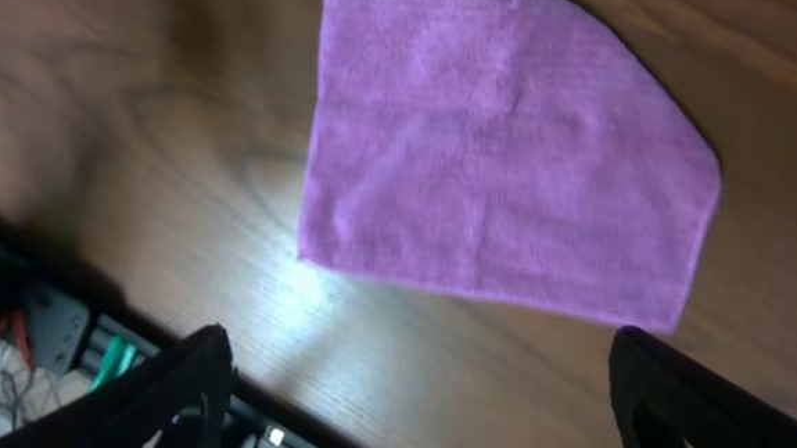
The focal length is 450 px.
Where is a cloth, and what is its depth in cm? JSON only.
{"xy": [512, 178], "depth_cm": 32.5}
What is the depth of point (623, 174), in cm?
31.1
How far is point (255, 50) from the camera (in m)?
0.360
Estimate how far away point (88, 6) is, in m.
0.385
